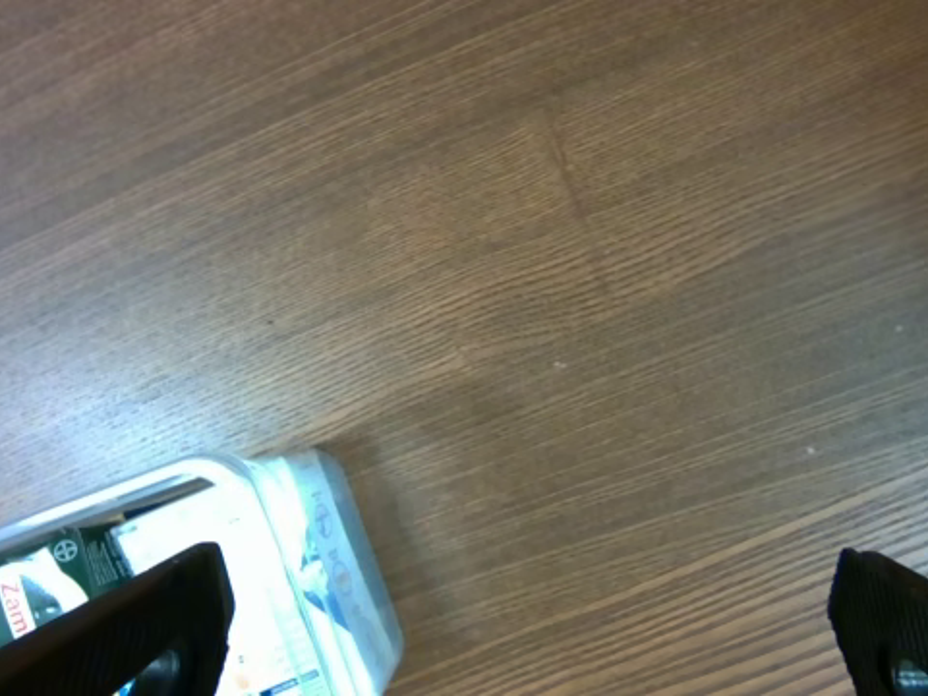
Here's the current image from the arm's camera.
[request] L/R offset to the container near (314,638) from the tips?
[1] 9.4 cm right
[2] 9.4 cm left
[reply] 2
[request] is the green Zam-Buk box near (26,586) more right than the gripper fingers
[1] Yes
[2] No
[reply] 2
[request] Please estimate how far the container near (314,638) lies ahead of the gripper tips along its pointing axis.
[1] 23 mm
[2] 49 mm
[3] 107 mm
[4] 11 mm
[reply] 3
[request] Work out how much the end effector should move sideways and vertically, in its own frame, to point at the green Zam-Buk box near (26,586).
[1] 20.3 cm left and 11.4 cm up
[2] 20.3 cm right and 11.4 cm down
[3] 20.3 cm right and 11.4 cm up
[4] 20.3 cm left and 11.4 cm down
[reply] 4
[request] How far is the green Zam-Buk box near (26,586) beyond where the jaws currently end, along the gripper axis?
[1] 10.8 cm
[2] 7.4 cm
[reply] 1
